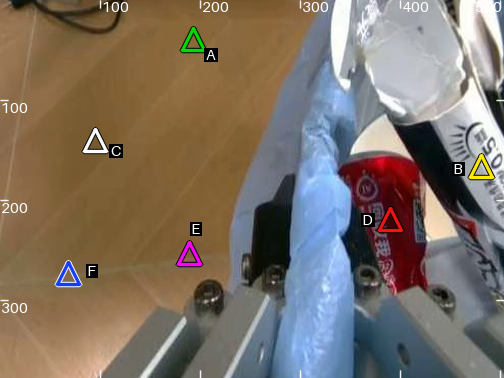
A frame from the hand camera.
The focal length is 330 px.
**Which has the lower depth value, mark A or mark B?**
mark B

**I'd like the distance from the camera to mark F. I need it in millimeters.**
about 539 millimeters

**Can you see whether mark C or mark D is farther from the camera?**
mark C

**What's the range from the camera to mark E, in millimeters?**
about 560 millimeters

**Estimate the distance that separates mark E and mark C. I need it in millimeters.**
about 237 millimeters

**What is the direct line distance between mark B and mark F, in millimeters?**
about 584 millimeters

